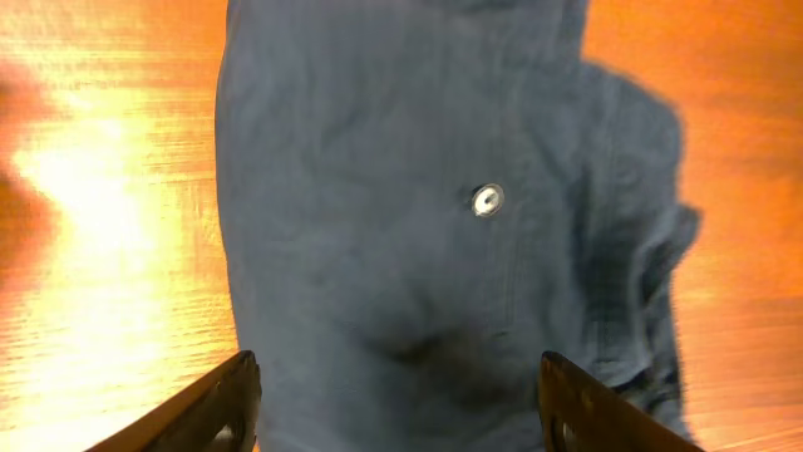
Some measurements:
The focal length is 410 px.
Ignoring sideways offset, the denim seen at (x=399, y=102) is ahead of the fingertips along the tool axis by 7.0 inches.
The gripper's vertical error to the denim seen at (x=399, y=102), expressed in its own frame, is 1.3 inches up.
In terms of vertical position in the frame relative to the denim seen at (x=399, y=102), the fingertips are further down.
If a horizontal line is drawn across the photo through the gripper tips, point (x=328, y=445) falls below it.
